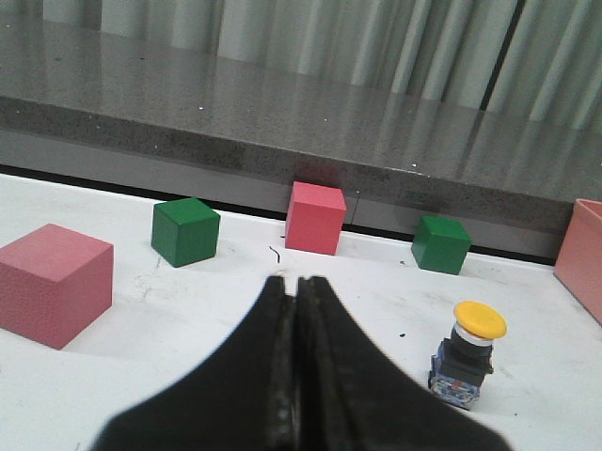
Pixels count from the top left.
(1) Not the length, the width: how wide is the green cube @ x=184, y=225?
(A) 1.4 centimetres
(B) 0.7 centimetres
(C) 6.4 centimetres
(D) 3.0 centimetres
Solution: (C) 6.4 centimetres
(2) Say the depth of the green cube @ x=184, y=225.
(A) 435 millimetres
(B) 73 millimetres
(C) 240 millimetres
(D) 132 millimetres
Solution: (A) 435 millimetres
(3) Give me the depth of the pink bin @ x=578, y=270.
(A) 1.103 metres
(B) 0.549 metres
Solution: (B) 0.549 metres
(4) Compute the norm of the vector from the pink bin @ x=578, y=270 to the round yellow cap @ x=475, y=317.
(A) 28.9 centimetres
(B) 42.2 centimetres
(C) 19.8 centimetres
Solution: (A) 28.9 centimetres
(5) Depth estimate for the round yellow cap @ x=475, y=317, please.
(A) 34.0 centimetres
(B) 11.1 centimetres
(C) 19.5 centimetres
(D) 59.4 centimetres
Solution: (A) 34.0 centimetres
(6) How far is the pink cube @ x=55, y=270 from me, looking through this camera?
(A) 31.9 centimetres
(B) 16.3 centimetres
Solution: (A) 31.9 centimetres
